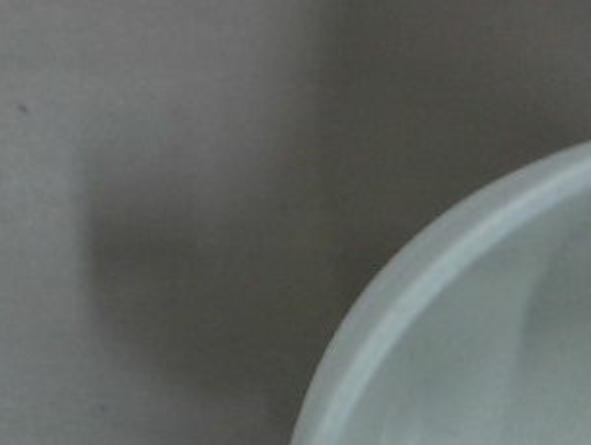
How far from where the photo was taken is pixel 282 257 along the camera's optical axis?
7.60 inches

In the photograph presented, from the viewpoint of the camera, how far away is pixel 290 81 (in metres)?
0.18

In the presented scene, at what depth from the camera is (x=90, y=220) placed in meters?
0.19

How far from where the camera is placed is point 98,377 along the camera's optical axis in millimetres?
196

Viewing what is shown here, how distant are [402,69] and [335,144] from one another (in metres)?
0.02

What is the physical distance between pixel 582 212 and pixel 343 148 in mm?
52

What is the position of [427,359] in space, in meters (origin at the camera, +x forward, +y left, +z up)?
(0.200, -0.028, -0.030)

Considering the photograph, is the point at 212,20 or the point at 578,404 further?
the point at 578,404

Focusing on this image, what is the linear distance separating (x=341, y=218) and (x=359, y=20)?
0.134 ft

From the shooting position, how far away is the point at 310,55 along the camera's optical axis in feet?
0.60

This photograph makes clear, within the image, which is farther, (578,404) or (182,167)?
(578,404)

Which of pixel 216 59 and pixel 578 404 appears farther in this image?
pixel 578 404

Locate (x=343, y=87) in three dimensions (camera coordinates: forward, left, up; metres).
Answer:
(0.185, -0.010, 0.027)

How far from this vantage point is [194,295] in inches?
7.61

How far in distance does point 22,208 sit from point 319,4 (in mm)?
74

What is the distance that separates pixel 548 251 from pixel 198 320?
0.249ft

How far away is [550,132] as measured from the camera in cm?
19.2

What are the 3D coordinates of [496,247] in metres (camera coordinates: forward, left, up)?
(0.193, -0.041, -0.005)

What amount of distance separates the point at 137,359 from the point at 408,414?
60 mm

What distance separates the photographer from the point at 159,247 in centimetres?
19.0

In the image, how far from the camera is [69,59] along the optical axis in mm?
178
